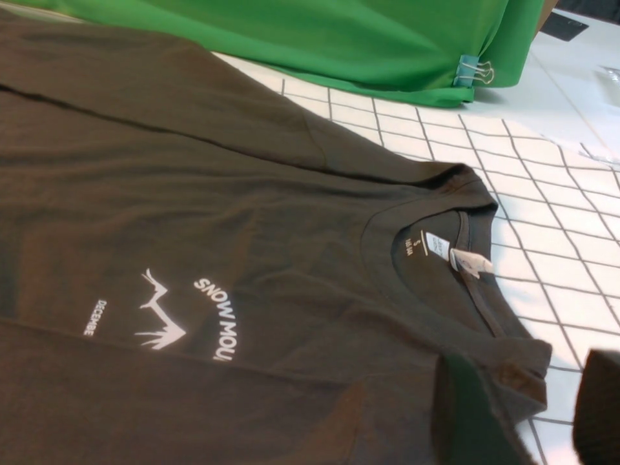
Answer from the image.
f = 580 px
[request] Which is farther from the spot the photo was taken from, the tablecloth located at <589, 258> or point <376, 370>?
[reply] tablecloth located at <589, 258>
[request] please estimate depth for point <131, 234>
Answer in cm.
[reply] 36.0
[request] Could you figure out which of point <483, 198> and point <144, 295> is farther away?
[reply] point <483, 198>
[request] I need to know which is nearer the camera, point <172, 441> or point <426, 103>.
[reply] point <172, 441>
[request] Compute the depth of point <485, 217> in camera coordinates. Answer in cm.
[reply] 45.7
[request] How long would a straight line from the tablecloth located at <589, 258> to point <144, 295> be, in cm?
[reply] 33.8
